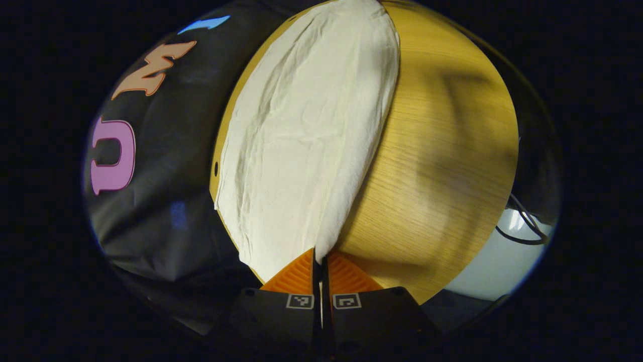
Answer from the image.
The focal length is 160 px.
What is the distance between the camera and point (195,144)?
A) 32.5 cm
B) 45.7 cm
B) 45.7 cm
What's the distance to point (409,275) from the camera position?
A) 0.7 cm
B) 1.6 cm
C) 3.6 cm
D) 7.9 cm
D) 7.9 cm
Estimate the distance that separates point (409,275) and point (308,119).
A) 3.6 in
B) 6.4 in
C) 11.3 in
B) 6.4 in
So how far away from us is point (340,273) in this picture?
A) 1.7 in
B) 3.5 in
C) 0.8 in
B) 3.5 in
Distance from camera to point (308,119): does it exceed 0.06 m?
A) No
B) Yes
B) Yes
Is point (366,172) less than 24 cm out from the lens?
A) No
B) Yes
B) Yes
